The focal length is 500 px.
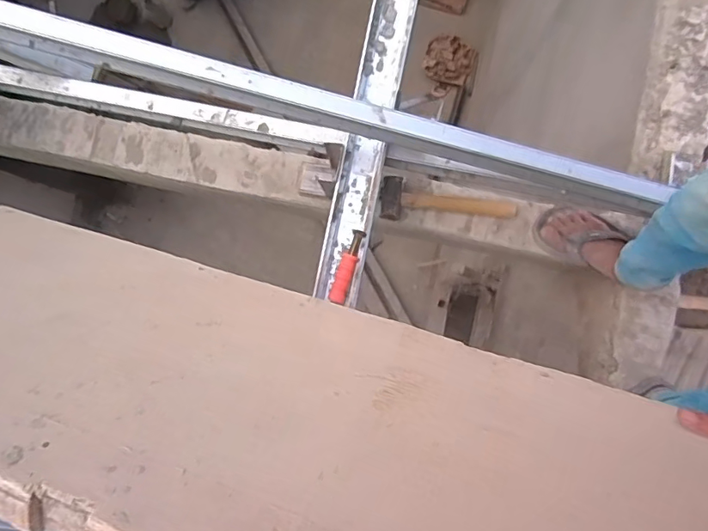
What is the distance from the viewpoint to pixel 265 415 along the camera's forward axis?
0.391 meters

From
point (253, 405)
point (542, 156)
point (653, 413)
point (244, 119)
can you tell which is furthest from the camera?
point (244, 119)

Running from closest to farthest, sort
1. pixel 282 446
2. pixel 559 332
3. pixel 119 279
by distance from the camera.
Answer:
pixel 282 446 < pixel 119 279 < pixel 559 332

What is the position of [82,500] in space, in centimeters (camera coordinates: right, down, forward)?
(-16.0, 13.9, 29.4)

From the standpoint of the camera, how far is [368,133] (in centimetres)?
82.5

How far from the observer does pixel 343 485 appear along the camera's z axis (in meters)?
0.336

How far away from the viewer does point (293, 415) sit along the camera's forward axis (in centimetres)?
39.5

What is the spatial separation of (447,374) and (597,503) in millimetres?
162

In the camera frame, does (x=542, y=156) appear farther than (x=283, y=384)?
Yes

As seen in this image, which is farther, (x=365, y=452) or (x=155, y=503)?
(x=365, y=452)

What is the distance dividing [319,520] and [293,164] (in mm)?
865

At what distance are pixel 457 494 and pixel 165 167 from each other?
96.9 centimetres

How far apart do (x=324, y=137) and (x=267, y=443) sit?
27.20 inches

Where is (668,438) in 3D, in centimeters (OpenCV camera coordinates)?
(28.1, 15.5, 45.2)

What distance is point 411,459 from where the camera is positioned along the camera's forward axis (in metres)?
0.373

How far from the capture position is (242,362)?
0.451 meters

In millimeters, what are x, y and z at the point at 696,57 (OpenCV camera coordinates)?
(706, -430, 1043)

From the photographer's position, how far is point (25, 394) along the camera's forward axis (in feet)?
1.205

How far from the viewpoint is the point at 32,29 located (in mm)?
690

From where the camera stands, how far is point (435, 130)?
789 millimetres

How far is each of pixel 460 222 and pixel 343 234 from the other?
29.5 cm

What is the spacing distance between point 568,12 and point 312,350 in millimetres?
1895

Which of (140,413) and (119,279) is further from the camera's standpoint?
(119,279)
